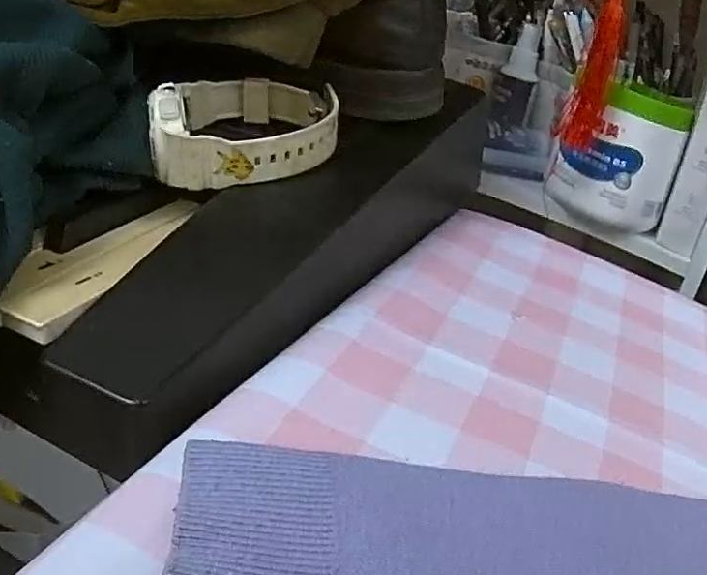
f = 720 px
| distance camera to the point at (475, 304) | 33.5 cm |
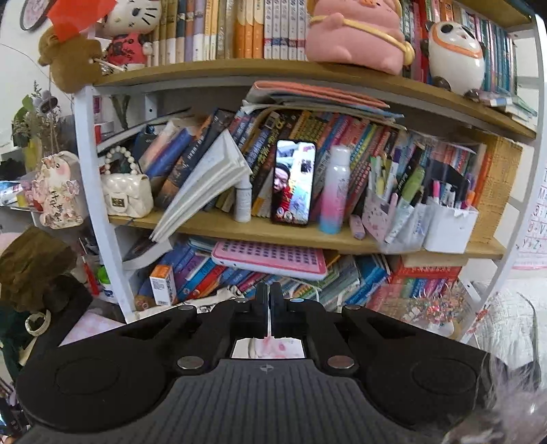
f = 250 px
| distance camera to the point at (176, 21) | 35.7 cm |
